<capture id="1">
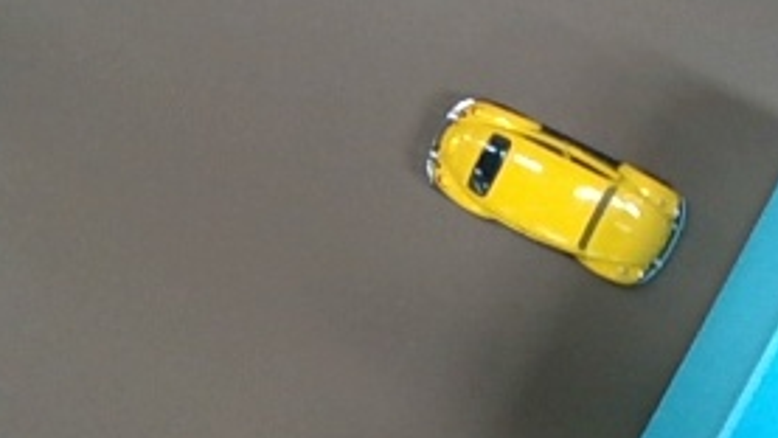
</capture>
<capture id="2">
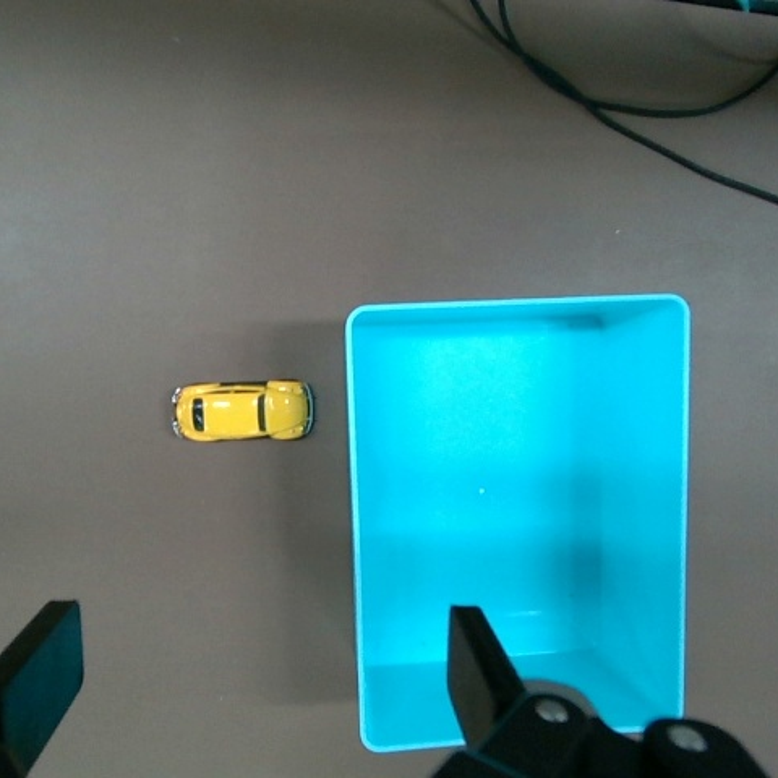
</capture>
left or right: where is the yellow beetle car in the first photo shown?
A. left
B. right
B
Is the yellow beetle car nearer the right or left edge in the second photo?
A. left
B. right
A
